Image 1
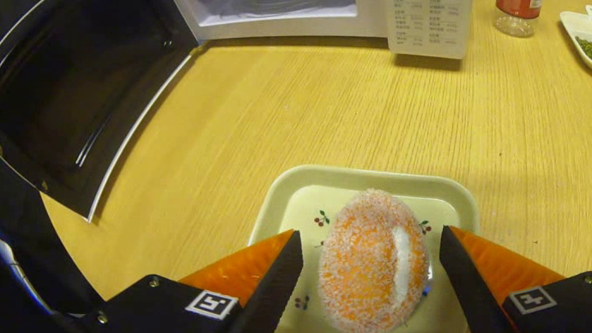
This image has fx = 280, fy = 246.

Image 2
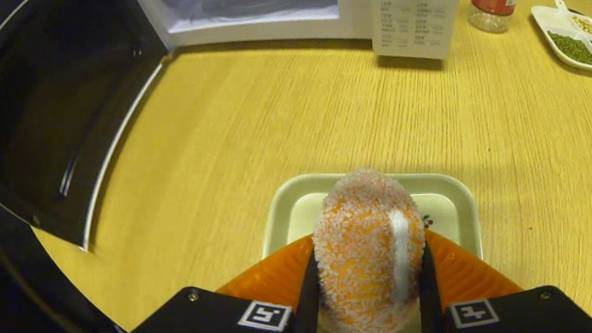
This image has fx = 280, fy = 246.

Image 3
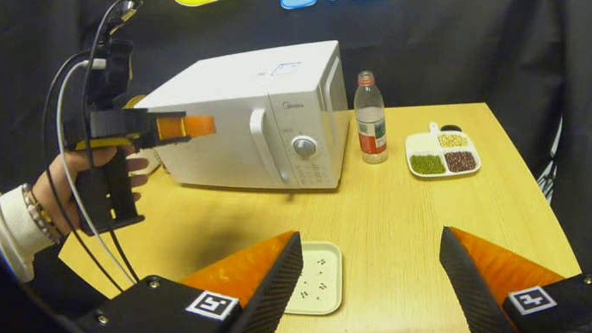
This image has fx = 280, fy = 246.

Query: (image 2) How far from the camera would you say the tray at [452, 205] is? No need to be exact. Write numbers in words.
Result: eighteen centimetres
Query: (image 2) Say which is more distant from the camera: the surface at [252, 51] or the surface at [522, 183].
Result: the surface at [252, 51]
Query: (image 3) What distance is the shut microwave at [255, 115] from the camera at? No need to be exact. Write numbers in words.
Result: forty-five centimetres
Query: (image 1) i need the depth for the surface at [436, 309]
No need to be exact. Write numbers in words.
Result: fourteen centimetres
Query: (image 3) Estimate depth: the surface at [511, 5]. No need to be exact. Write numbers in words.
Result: forty-seven centimetres
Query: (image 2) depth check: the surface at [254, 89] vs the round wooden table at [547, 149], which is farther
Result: the surface at [254, 89]
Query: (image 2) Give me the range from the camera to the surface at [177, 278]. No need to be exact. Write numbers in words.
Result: twenty-three centimetres
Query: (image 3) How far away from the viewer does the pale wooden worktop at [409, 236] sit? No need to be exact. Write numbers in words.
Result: forty-two centimetres
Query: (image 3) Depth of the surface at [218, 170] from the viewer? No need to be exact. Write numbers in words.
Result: fifty-nine centimetres
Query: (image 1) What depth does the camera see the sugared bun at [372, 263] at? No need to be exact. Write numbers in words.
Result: thirteen centimetres
